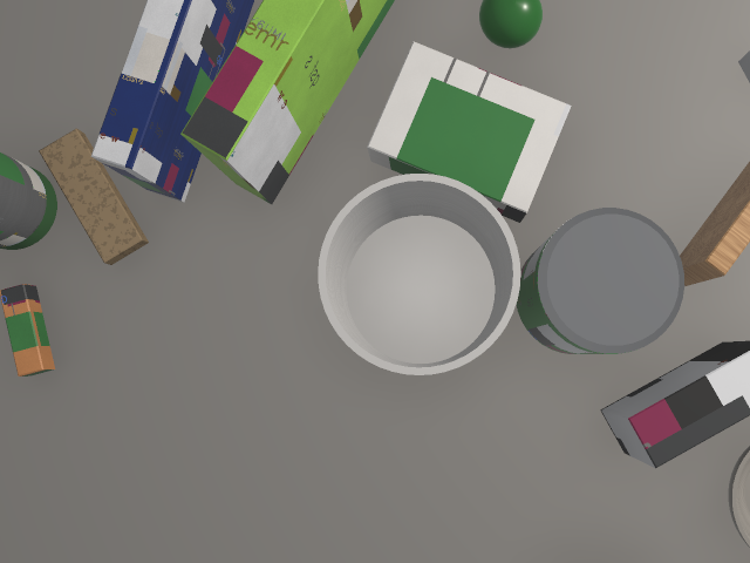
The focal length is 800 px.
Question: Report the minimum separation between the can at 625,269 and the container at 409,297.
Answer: 8mm

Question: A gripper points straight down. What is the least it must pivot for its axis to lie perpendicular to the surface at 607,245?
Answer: 0°

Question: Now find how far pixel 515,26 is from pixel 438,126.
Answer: 78mm

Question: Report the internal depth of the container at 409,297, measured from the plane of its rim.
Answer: 97mm

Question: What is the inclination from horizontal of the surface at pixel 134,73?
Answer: 0°

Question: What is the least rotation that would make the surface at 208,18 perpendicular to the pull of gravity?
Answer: 90°

